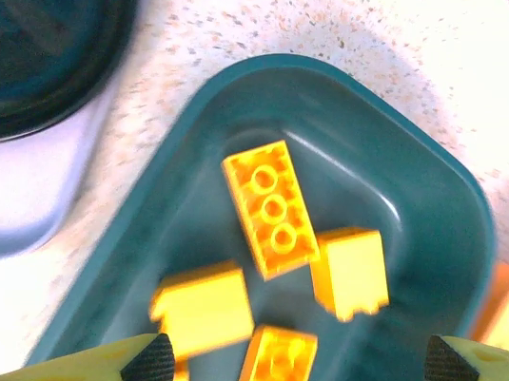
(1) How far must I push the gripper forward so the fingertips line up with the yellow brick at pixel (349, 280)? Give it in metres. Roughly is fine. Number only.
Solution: 0.09
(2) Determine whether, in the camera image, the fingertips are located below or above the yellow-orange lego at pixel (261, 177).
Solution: Below.
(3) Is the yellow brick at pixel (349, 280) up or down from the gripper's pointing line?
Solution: down
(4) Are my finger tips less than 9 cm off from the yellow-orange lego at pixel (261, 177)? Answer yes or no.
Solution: No.
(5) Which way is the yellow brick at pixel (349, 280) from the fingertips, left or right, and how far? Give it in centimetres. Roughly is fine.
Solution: 3 to the right
